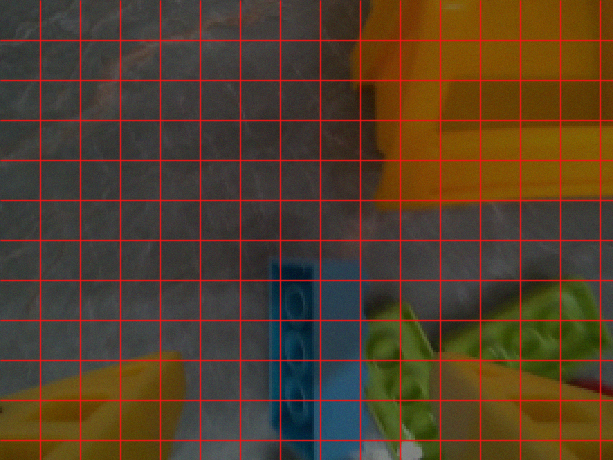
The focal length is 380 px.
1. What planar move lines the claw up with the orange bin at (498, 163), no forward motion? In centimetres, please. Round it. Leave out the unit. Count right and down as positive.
[6, -4]
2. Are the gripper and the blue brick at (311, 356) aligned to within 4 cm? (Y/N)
Y.
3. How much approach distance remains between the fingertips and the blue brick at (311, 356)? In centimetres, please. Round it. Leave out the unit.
2
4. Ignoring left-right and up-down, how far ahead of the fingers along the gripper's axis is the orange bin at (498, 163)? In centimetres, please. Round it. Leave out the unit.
5
